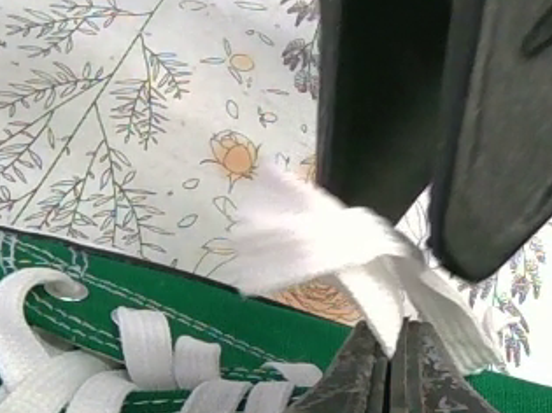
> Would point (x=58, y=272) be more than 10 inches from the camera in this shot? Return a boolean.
False
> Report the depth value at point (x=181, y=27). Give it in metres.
0.307 metres.
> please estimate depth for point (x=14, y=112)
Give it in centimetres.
26.5 centimetres.
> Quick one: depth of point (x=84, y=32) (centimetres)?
29.3 centimetres.
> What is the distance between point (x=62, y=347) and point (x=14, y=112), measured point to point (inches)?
4.5 inches.
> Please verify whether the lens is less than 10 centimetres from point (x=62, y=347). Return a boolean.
False
